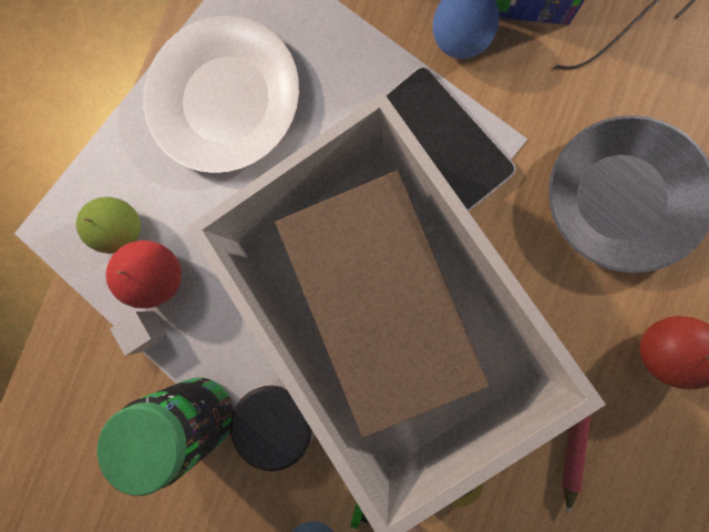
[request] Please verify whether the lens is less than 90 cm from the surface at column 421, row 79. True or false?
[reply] true
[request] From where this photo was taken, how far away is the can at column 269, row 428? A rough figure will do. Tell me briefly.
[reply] The camera is 43 cm from the can at column 269, row 428.
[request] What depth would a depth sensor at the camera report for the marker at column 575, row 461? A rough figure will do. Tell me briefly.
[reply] It's 42 cm away.
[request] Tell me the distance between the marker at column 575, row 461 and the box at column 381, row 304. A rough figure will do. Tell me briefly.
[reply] approx 26 cm
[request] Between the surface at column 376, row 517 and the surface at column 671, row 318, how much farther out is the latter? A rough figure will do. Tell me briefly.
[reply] Roughly 7 cm farther from the camera.
